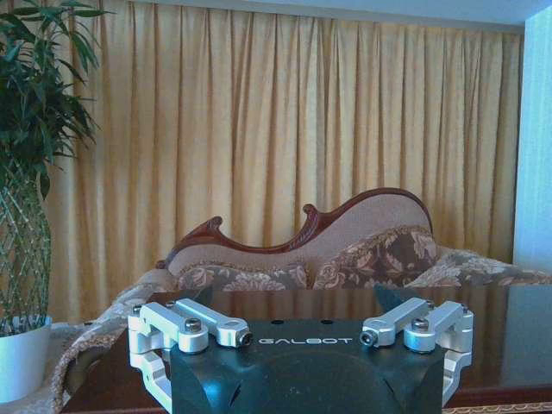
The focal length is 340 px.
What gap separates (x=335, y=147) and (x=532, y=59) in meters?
1.42

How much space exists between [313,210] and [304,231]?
136 millimetres

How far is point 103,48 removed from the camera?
232.7cm

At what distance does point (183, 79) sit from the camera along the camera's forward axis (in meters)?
2.42

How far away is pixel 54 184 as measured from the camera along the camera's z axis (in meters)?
2.30

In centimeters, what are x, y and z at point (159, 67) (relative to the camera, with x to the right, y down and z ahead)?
(-82.9, -101.6, 238.9)

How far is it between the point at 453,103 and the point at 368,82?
73.2cm

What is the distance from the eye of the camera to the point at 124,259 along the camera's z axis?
2456mm

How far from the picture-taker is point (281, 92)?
8.290 feet

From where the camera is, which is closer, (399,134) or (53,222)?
(53,222)

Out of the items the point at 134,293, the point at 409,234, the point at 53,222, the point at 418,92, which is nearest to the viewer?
the point at 134,293

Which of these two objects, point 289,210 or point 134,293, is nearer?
point 134,293

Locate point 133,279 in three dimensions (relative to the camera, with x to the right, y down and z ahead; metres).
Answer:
(-1.024, 0.481, 2.409)

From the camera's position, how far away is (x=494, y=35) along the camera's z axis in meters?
2.75

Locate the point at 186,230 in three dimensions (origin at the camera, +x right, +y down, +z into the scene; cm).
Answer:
(-66.4, 14.1, 249.4)

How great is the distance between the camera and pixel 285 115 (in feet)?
8.32

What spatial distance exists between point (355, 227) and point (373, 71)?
1.35 metres

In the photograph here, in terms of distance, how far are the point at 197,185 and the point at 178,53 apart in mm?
943

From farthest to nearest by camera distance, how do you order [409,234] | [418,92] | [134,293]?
[418,92]
[409,234]
[134,293]

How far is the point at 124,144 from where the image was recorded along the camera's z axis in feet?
7.84

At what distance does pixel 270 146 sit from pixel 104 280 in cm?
153.1

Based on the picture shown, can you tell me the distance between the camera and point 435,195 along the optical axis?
2.77 m

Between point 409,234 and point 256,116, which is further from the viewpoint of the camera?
point 256,116
